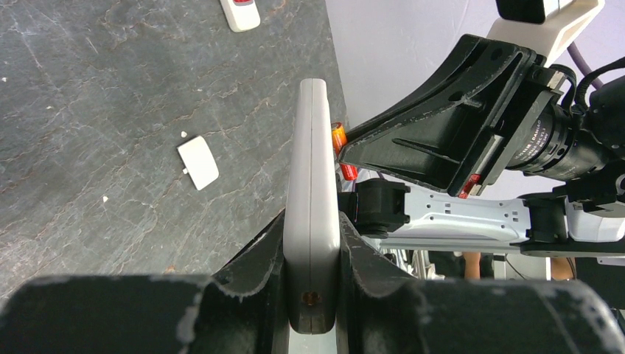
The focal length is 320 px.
<question>From where this photo was taken, how far away is the spot at (482,28) in cm? Answer in JSON.</question>
<answer>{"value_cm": 61.9}</answer>
<question>Based on this photo, what's the distance between the spot at (175,161) and the spot at (482,28) in cm? Answer in JSON.</question>
<answer>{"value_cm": 62.3}</answer>
<question>Is it the case that the spot at (175,161) is closer to the camera than the spot at (595,280)? Answer in JSON.</question>
<answer>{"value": true}</answer>
<question>depth from camera for the spot at (152,83)
I need it in cm. Answer in JSON.</question>
<answer>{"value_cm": 28.9}</answer>
<question>distance from camera to the spot at (192,200) in cm? Answer in JSON.</question>
<answer>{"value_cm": 32.1}</answer>
<question>From this vantage point, how far off is the spot at (545,74) in cm? Answer in JSON.</question>
<answer>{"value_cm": 17.9}</answer>
<question>How much is the distance from the spot at (595,280) to the spot at (192,200) in cm? Answer in JSON.</question>
<answer>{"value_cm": 99.6}</answer>
<question>The spot at (545,74) is how far from the spot at (152,83) in cm? Answer in JSON.</question>
<answer>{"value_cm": 30.2}</answer>
